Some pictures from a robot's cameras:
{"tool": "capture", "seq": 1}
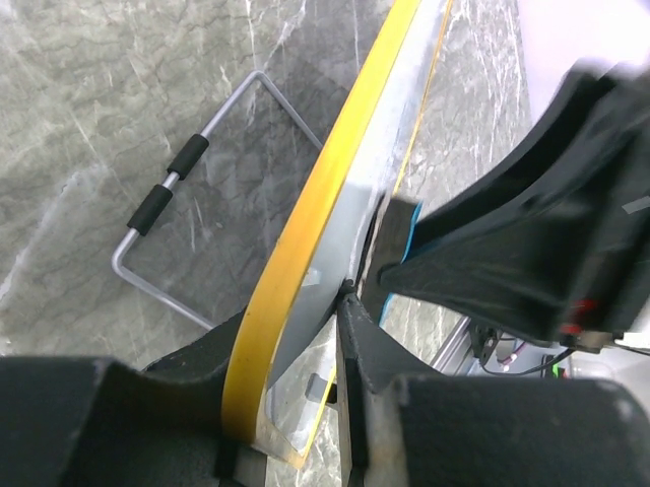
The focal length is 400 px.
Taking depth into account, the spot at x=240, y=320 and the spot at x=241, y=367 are 1.2 in apart.
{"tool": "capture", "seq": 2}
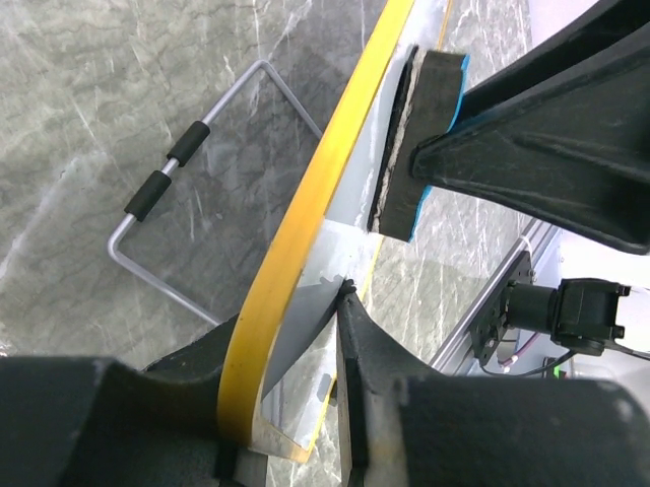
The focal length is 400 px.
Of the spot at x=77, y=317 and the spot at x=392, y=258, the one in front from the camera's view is the spot at x=77, y=317.
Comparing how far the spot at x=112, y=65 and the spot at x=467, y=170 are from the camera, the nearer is the spot at x=467, y=170.
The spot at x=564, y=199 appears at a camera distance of 5.3 in.
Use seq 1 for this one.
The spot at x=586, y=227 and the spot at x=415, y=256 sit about 2.6 in from each other.
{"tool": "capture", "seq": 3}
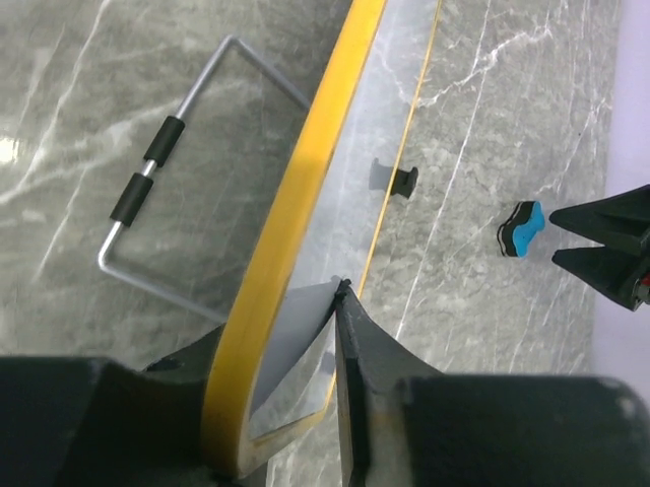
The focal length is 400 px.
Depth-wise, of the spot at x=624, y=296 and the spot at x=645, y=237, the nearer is the spot at x=645, y=237.
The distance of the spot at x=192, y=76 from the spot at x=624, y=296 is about 16.2 in.
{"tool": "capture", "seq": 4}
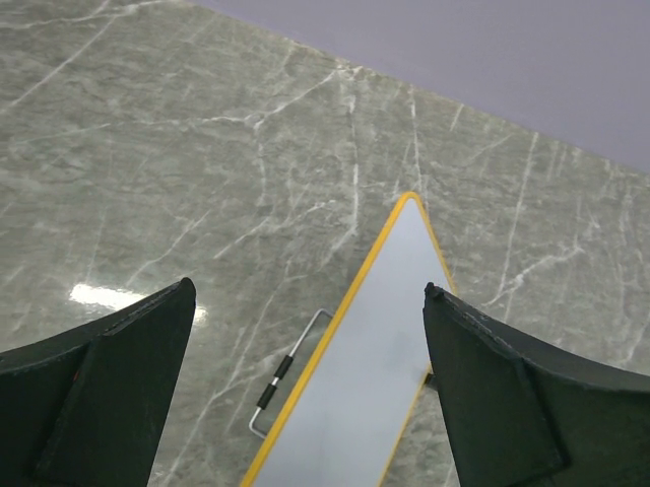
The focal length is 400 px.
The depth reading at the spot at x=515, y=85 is 23.4 in.
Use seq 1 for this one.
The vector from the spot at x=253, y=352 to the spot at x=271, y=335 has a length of 0.2 in.
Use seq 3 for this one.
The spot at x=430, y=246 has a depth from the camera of 14.3 in.
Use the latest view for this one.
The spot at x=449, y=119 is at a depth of 24.4 in.
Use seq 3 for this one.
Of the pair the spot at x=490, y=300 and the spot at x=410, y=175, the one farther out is the spot at x=490, y=300.
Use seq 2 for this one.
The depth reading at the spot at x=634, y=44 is 4.1 in.
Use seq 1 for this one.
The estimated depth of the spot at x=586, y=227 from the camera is 5.6 in.
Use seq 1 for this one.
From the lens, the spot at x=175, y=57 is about 8.4 in away.
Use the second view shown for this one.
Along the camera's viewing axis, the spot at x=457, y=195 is 17.7 in out.
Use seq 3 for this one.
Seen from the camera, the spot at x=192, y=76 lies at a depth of 8.8 in.
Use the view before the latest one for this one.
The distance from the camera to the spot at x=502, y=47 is 16.7 in.
